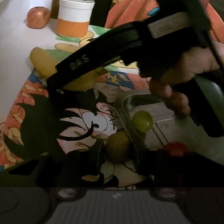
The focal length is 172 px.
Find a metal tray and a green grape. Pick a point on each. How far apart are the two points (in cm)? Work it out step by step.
Metal tray: at (127, 98), depth: about 23.3 cm
Green grape: at (142, 120), depth: about 19.7 cm
Gap across the image: about 3.0 cm
Depth gap = 23.3 - 19.7 = 3.6 cm
Total distance = sqrt(gap across the image^2 + depth gap^2) = sqrt(3.0^2 + 3.6^2) = 4.7 cm
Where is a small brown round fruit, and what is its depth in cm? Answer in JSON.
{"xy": [117, 145], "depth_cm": 14.6}
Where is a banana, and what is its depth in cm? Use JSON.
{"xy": [42, 61], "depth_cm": 22.3}
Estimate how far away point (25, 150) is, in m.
0.140
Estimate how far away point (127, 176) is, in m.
0.155
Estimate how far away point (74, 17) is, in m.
0.344
